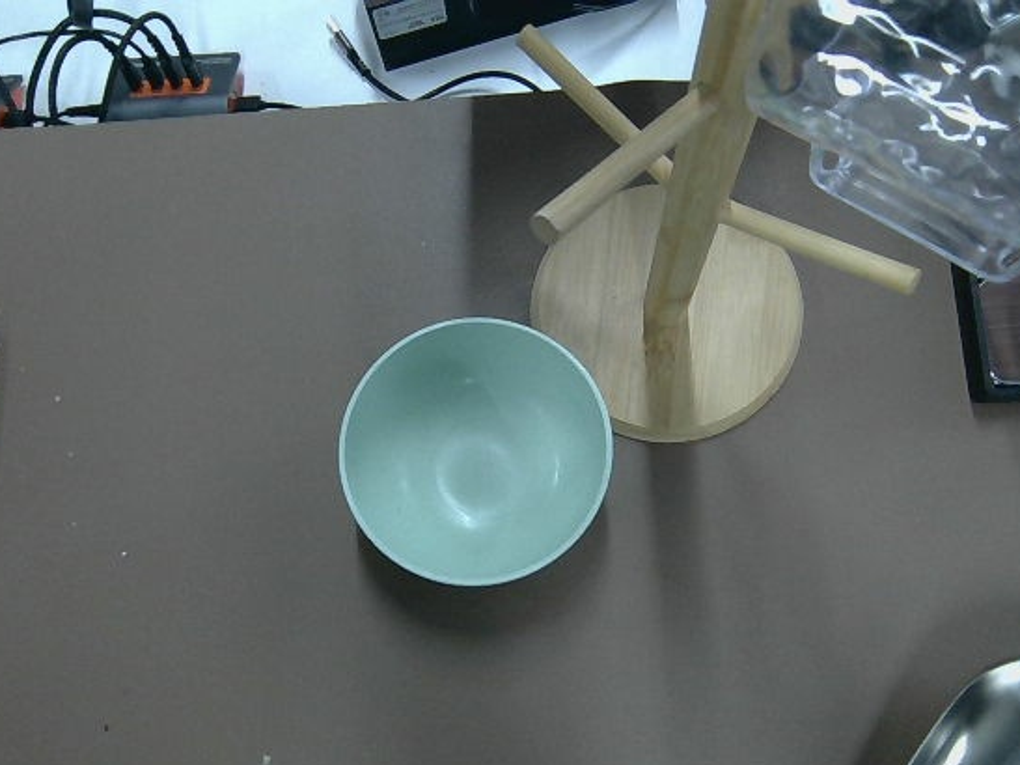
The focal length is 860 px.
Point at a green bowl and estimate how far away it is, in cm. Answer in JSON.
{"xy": [476, 448], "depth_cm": 47.7}
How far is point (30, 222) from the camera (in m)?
0.54
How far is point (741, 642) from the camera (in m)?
0.45
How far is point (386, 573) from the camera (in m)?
0.47
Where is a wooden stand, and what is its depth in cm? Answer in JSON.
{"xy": [666, 284], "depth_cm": 42.7}
